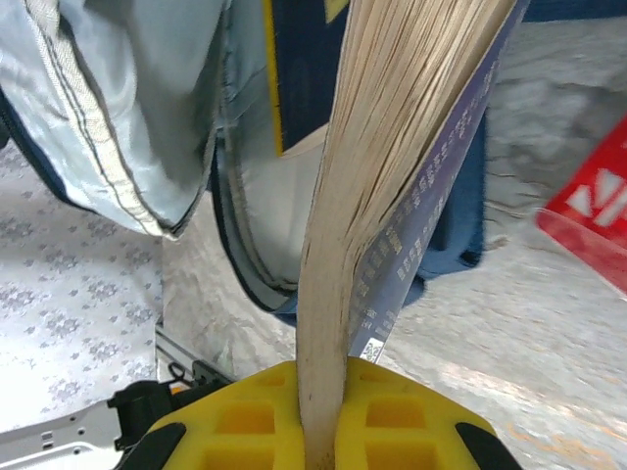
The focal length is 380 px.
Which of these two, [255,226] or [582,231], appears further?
[255,226]

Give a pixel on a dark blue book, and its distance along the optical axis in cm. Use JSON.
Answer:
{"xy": [392, 147], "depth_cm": 6.4}

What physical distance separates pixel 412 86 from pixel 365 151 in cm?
1.3

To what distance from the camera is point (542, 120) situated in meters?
0.22

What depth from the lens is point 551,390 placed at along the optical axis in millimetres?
217

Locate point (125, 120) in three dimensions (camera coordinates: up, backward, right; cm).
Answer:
(5.5, -18.1, -9.0)

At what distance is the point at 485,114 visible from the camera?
238mm

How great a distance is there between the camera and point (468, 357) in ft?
0.84

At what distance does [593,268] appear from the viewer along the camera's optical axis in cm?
19.4

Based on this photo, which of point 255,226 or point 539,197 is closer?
point 539,197

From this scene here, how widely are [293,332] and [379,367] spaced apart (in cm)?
33.6

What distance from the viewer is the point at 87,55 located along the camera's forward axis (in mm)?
156

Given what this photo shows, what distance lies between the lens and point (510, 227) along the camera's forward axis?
23.3 centimetres

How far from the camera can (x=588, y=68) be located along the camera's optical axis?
0.20 meters

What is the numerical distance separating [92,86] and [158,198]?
0.08 meters

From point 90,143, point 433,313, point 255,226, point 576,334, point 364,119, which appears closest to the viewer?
point 364,119

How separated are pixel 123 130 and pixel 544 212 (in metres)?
0.22

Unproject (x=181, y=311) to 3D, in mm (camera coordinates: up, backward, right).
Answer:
(-133, -666, -232)
